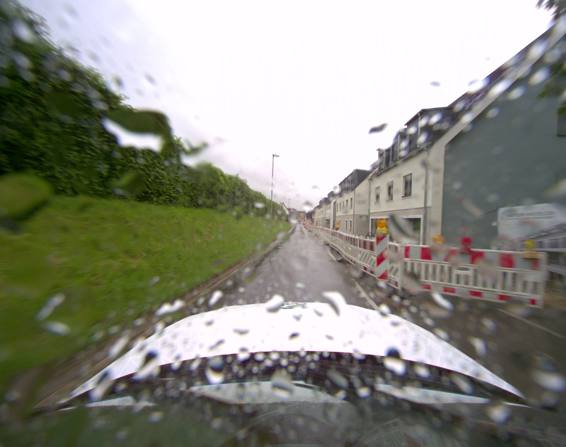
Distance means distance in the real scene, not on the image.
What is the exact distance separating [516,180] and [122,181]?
58.2 ft

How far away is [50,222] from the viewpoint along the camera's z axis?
383 cm

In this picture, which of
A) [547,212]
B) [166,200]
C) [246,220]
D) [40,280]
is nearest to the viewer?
[40,280]

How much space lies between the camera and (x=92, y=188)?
6.60 meters

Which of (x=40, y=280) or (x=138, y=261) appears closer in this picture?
(x=40, y=280)

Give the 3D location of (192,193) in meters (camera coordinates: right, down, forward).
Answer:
(-5.20, -1.55, 11.65)

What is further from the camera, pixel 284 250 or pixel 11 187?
pixel 284 250

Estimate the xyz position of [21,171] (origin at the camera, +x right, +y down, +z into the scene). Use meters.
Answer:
(-6.14, -1.15, 4.90)

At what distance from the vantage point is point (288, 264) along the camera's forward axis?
766 centimetres

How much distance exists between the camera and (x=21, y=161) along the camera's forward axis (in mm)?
4881

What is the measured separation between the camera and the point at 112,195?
24.0 feet

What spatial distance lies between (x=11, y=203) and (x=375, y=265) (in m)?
6.95

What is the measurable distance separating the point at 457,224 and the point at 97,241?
14.2 meters

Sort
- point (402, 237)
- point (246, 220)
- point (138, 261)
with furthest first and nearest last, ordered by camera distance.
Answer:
point (246, 220)
point (402, 237)
point (138, 261)

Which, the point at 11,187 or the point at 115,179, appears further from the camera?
the point at 115,179

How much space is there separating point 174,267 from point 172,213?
3345 millimetres

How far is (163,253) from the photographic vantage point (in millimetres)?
5208

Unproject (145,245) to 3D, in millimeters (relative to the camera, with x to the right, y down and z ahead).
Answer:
(-3390, 551, 5074)

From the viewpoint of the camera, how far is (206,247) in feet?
23.6

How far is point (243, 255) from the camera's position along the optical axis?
8.58 metres

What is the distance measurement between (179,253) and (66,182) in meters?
3.65

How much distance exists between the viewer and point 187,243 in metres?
6.80

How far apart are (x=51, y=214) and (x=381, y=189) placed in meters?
18.1
